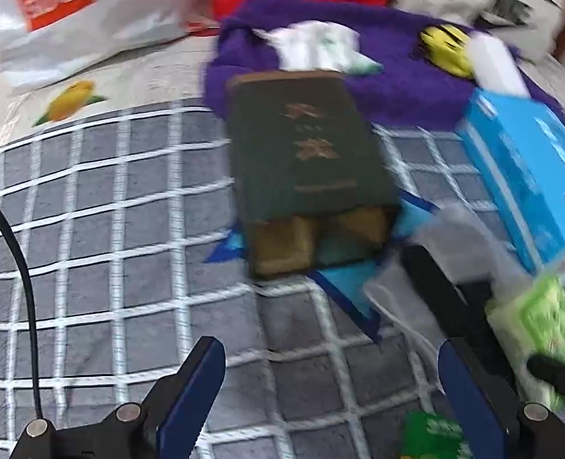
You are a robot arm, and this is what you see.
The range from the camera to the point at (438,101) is 25.5 cm.
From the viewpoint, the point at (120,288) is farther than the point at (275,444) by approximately 5.1 cm.
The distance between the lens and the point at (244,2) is 35.1 cm.
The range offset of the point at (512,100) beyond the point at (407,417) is 7.6 cm.
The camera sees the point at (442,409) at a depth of 15.6 cm.
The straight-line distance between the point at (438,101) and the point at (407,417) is 24.0 cm.
